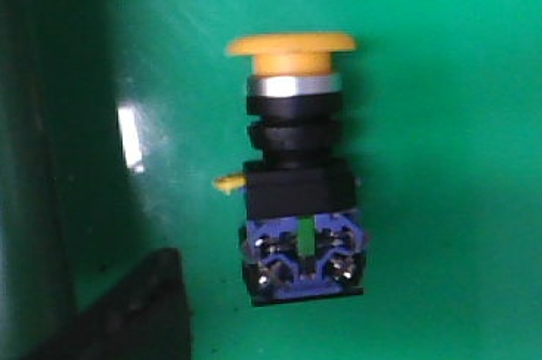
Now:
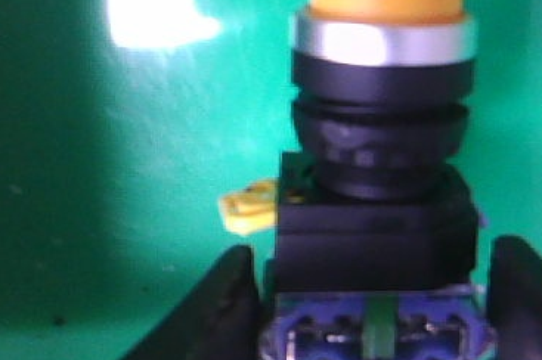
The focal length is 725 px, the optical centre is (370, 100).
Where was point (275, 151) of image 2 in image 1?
[239, 165]
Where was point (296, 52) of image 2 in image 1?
[248, 97]
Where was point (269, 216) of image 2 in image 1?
[241, 180]
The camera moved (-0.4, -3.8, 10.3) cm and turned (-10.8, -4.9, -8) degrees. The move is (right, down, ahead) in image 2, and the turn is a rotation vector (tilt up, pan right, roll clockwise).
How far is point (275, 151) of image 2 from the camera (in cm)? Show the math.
Match in image 1: (239, 165)
Lens distortion: small
Without the rotation = (239, 165) rotated by (10.8, 4.9, 8) degrees = (304, 14)
Shift in y = 14 - 151 = -137 px
Pixels from centre = 14 - 100 = -86 px
Depth = (focal length · move down - pixels from centre · move ahead) / shift = (725 · (-3.8) - (-86) · 10.3) / (-137) = (-2755 - (-885.8)) / (-137) = -1869.2 / (-137) = 13.6 cm
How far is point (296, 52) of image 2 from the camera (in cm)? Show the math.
Match in image 1: (248, 97)
Lens distortion: small
Without the rotation = (248, 97) rotated by (10.8, 4.9, 8) degrees = (320, -53)
Shift in y = -53 - 52 = -105 px
Pixels from centre = -53 - 100 = -153 px
Depth = (focal length · move down - pixels from centre · move ahead) / shift = (725 · (-3.8) - (-153) · 10.3) / (-105) = (-2755 - (-1575.9)) / (-105) = -1179.1 / (-105) = 11.2 cm
